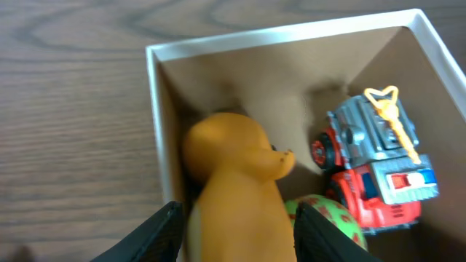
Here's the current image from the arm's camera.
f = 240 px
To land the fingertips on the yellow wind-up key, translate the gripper 10.5 centimetres to the right, 1.6 centimetres up and 8.3 centimetres forward.
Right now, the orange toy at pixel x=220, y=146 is 7.0 centimetres from the gripper tips.
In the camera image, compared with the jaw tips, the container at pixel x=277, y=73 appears higher.
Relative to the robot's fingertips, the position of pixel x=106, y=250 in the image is lower.
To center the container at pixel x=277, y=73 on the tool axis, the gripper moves 3.5 centimetres to the right and 2.9 centimetres up.
